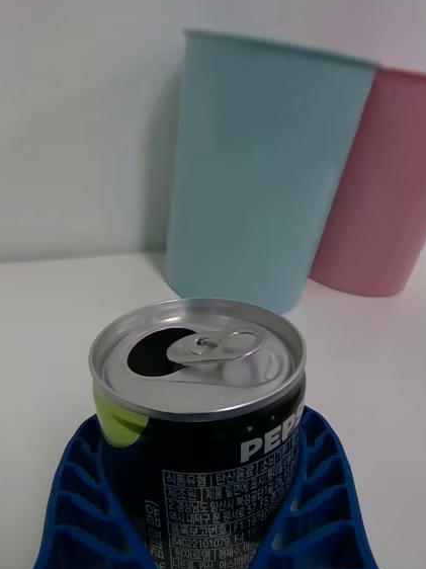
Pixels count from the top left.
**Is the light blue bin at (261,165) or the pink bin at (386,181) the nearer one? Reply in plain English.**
Between the light blue bin at (261,165) and the pink bin at (386,181), the lens is nearest to the light blue bin.

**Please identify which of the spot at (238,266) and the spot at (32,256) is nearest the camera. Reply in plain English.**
Checking the spot at (238,266) against the spot at (32,256), the one with less depth is the spot at (238,266).

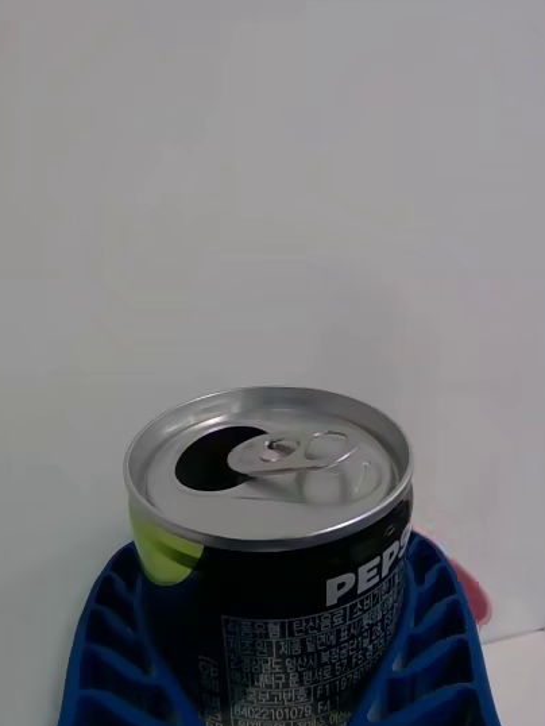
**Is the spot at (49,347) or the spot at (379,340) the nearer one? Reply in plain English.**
Between the spot at (49,347) and the spot at (379,340), the lens is nearest to the spot at (49,347).

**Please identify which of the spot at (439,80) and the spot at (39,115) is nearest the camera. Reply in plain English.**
Checking the spot at (439,80) against the spot at (39,115), the one with less depth is the spot at (39,115).

